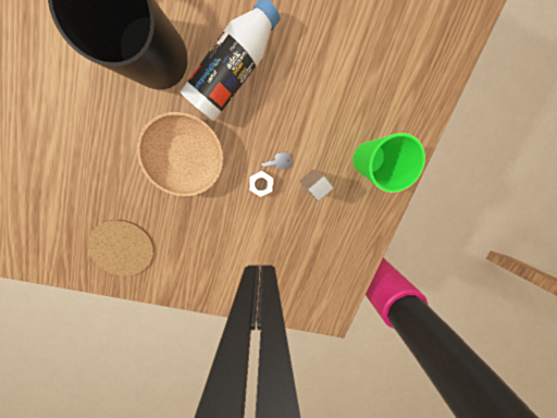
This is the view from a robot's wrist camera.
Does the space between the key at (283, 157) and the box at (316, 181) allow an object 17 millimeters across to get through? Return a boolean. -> True
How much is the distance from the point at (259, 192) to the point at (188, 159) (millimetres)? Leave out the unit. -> 110
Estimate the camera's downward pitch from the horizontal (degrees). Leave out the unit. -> 72
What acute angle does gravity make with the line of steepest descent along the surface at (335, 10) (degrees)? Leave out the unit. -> 90
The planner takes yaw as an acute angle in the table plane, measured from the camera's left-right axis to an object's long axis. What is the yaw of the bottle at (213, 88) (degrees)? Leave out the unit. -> 49
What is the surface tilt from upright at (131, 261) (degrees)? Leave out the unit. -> 90
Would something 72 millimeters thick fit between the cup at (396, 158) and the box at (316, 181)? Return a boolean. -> False
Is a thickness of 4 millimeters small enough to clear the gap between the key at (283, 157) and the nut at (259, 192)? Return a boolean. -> True
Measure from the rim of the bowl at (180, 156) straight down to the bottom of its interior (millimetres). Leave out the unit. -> 27
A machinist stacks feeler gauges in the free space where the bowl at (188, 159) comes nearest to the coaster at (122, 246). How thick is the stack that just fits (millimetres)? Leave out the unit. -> 84
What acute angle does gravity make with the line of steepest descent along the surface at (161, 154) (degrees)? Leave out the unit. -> 57
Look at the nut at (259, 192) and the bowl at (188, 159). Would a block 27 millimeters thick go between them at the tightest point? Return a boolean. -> True
